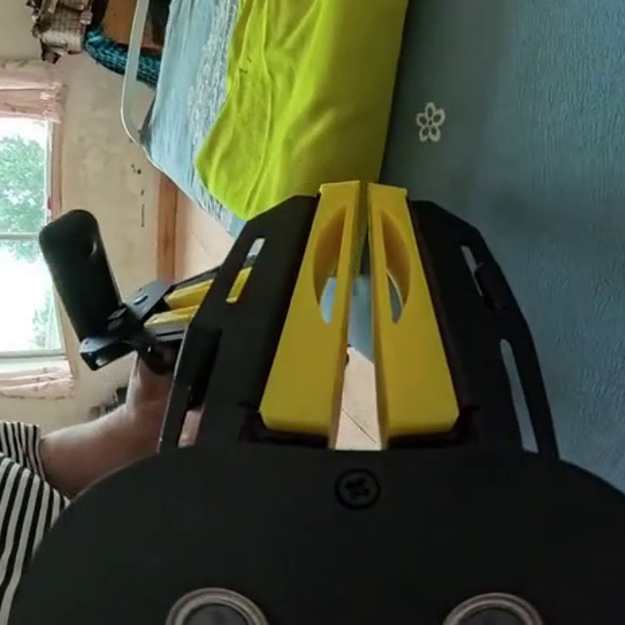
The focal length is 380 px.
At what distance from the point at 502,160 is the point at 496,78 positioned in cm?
5.0

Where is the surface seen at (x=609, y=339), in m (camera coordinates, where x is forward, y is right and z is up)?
(0.150, 0.141, -0.023)

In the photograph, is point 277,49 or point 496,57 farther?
point 277,49

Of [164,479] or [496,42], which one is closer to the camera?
[164,479]

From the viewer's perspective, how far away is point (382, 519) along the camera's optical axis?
52 millimetres

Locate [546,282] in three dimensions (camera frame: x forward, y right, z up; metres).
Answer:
(0.174, 0.121, 0.009)

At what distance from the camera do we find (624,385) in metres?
0.147

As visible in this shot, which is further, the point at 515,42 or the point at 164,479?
the point at 515,42

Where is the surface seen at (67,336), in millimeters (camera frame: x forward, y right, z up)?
(3943, -2775, -433)

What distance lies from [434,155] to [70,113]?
12.294 feet

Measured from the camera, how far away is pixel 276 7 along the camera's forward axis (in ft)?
0.960

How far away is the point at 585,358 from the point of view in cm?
16.2

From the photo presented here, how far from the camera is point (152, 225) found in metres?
3.722

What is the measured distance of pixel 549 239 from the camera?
168 millimetres

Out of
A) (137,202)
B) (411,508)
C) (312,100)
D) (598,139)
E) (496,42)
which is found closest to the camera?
(411,508)

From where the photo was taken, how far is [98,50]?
2117mm

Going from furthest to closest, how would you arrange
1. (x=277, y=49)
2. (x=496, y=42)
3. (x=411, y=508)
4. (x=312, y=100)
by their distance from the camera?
(x=277, y=49), (x=312, y=100), (x=496, y=42), (x=411, y=508)

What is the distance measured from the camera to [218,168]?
456 millimetres

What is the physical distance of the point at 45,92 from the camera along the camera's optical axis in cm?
248.1

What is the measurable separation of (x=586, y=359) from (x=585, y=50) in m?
0.159

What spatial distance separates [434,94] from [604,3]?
0.403 feet

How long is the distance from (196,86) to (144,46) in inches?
91.53
